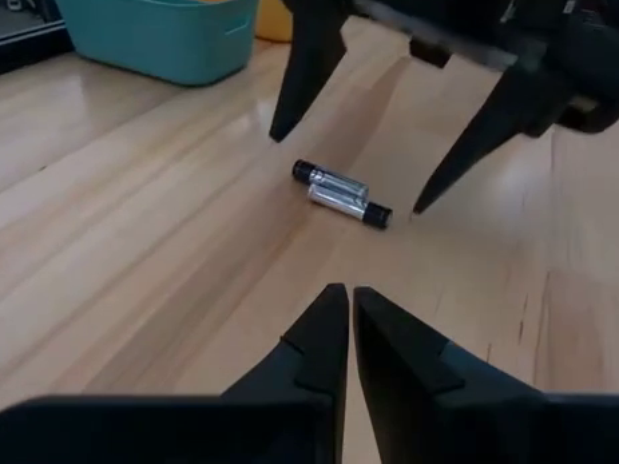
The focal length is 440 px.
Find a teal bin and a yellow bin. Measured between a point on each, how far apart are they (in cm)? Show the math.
Teal bin: pixel (173, 36), depth ~ 29.7 cm
Yellow bin: pixel (273, 28), depth ~ 41.5 cm
Difference in the image plane ~ 8.5 cm
Depth difference = 41.5 - 29.7 = 11.8 cm
Distance = sqrt(difference in the image plane**2 + depth difference**2) = sqrt(8.5**2 + 11.8**2) = 14.5 cm
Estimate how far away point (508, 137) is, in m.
0.20
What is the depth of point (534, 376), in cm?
15.5
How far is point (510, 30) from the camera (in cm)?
18.6
